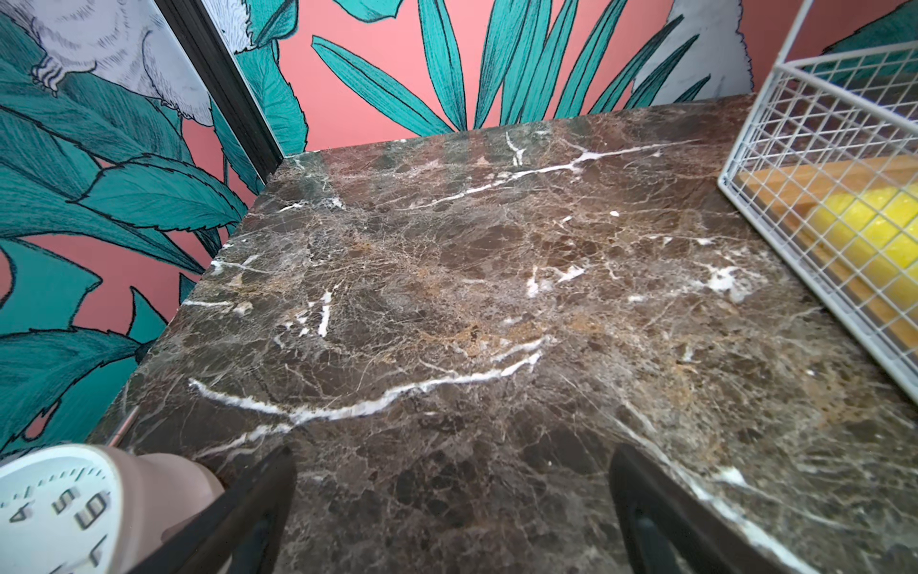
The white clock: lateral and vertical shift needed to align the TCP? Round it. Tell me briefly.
Move the gripper 0.14 metres left and 0.04 metres down.
